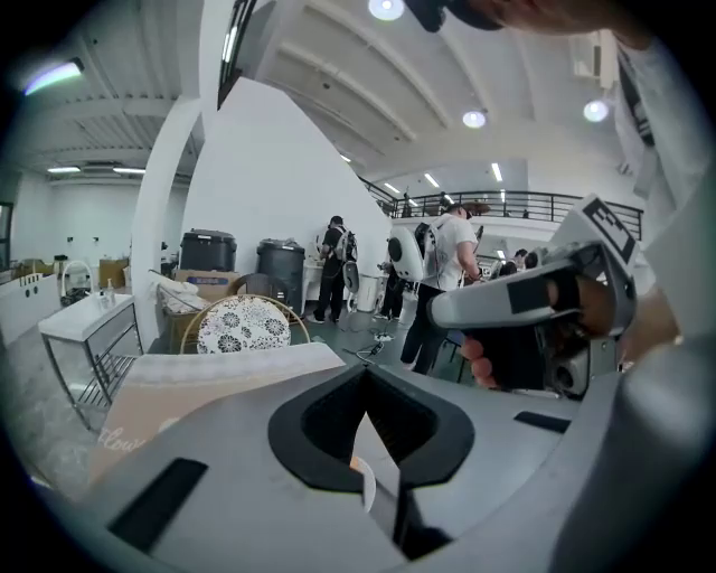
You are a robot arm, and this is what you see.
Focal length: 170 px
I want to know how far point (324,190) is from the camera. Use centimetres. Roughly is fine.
272 cm
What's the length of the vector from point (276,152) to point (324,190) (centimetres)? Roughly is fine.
101 cm
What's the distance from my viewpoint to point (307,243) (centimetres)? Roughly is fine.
273 cm
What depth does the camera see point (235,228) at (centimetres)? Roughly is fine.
196 cm
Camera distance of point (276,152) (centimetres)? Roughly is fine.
202 cm
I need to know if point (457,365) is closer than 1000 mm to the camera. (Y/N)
N
